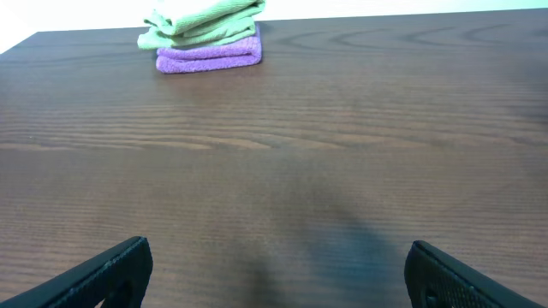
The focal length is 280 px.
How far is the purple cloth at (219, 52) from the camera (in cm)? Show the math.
Real size ~ 15.4 cm
Endpoints: (157, 68), (261, 43)
Size in pixels = sqrt((261 - 157)**2 + (68 - 43)**2) = 107 px
Depth = focal length * real size / size in pixels = 280 * 15.4 / 107 = 40.3 cm
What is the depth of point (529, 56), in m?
0.378
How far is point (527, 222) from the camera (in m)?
0.210
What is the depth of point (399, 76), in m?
0.366
